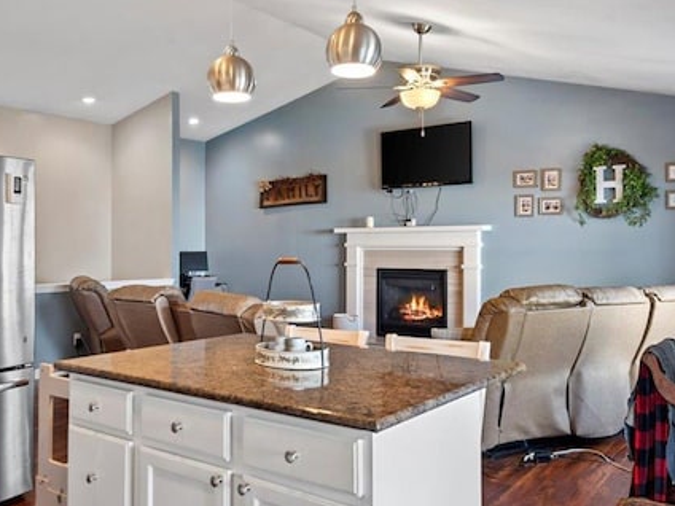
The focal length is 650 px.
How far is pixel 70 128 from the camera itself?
25.2 feet

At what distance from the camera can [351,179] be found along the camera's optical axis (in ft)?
26.4

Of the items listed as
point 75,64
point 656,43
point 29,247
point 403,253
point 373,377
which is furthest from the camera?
point 403,253

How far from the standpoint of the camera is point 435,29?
17.1 ft

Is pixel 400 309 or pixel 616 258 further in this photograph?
pixel 400 309

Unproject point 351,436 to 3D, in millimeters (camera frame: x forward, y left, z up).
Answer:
(1473, -29, -414)

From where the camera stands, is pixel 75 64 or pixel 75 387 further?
pixel 75 64

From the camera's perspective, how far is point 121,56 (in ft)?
20.7

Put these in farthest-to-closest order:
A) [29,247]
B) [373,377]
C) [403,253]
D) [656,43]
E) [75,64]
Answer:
[403,253] > [75,64] > [656,43] > [29,247] > [373,377]

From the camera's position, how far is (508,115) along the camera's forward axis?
6.95m

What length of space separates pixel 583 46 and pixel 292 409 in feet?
12.9

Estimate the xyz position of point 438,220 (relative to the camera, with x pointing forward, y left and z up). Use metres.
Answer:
(7.44, -1.13, 0.37)

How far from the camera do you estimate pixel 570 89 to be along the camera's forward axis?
6596 mm

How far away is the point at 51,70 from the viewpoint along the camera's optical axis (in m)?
6.25

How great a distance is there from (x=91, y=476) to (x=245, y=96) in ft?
4.86

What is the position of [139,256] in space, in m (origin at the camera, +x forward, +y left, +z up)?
(7.81, 2.41, -0.05)

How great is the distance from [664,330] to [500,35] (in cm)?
231

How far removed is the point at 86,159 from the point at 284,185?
2484mm

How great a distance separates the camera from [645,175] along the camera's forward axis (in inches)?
244

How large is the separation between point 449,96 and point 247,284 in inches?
166

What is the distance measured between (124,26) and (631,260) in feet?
16.7

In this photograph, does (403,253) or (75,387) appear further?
(403,253)

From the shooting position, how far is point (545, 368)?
3.94 m
